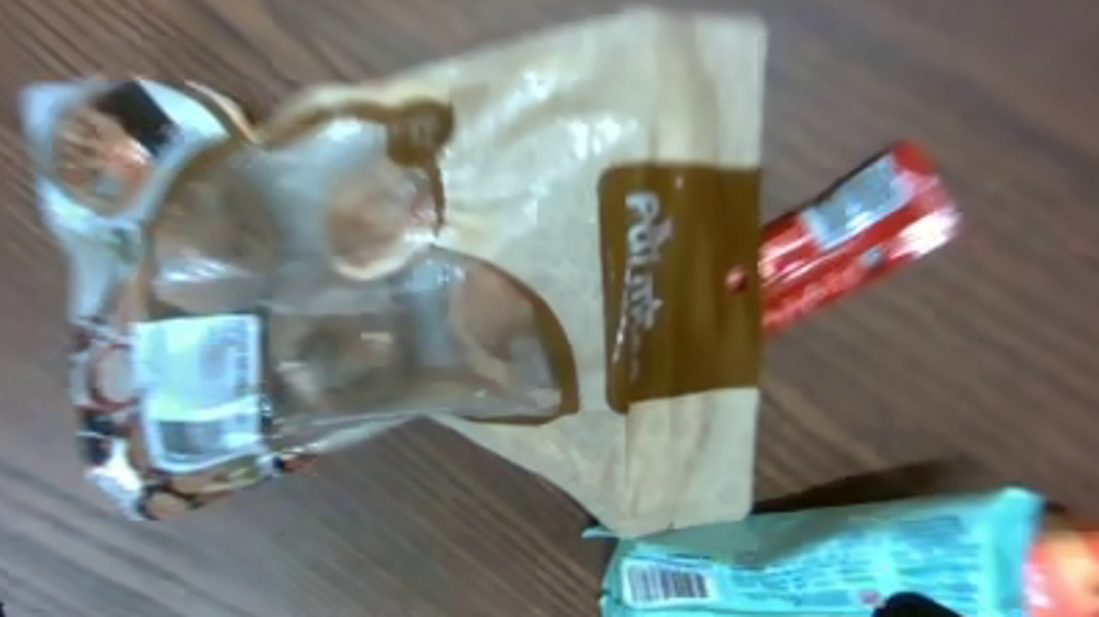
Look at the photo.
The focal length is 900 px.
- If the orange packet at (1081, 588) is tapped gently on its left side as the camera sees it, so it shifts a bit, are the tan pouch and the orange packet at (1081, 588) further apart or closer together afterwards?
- further apart
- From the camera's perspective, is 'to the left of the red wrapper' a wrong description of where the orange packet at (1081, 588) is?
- yes
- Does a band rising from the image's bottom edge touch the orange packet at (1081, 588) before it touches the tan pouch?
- yes
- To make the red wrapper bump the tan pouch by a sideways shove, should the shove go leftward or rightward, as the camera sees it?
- leftward
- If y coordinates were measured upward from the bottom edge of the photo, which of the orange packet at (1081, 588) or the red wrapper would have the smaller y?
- the orange packet
